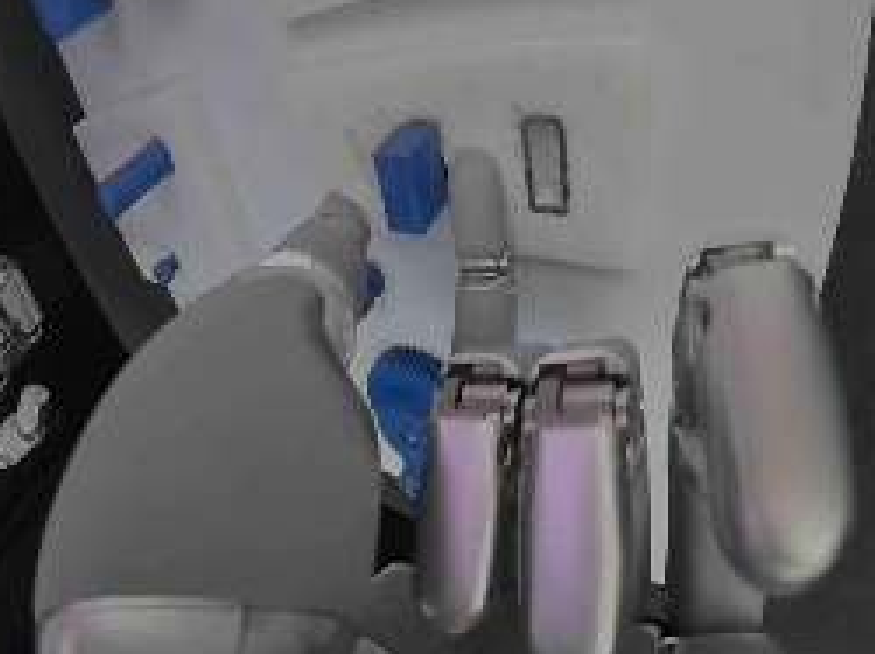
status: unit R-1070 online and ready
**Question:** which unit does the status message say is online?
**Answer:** the status message says unit R-1070 is online.

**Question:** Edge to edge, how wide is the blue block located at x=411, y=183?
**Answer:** 1.9 cm

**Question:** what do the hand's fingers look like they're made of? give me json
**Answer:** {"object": "robot hand fingers", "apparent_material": "smooth grey metal or hard plastic"}

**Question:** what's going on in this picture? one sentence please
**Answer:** a grey robotic hand is reaching over a pale board with a rectangular slot in it, with several blue pieces around, including a rectangular block near its fingertips.

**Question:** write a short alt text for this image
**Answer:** a robotic hand working among blue pieces on a pale surface.

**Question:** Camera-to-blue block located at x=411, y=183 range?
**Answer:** 12.1 cm

